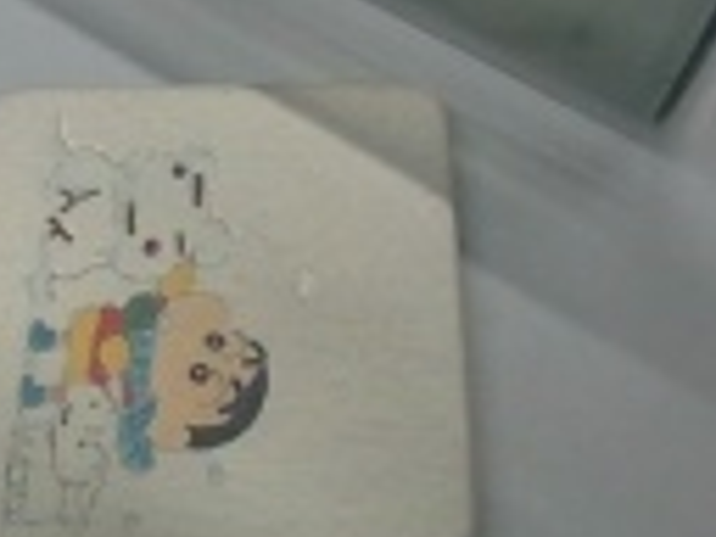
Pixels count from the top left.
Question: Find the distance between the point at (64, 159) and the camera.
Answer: 145 mm.

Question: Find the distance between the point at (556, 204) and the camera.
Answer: 152 mm.

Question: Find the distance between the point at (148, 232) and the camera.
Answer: 142 mm.

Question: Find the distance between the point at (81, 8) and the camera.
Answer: 160 mm.

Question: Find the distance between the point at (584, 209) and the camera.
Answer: 151 mm.

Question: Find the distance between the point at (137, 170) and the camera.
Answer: 145 mm.

